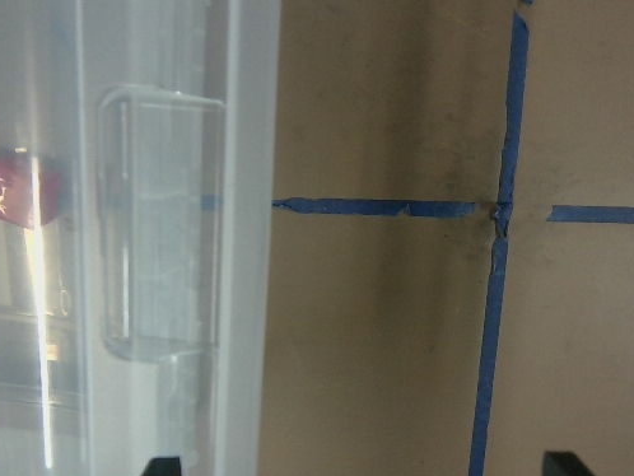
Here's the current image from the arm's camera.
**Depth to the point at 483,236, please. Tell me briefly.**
The point at 483,236 appears at a camera distance of 367 mm.

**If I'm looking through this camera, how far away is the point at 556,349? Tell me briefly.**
The point at 556,349 lies at roughly 381 mm from the camera.

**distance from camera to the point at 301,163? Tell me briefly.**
Measured from the camera, the point at 301,163 is 362 mm away.

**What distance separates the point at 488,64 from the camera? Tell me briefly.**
The point at 488,64 appears at a camera distance of 344 mm.

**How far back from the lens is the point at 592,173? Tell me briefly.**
The z-distance from the camera to the point at 592,173 is 355 mm.

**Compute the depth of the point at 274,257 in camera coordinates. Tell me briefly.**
The point at 274,257 sits 375 mm from the camera.

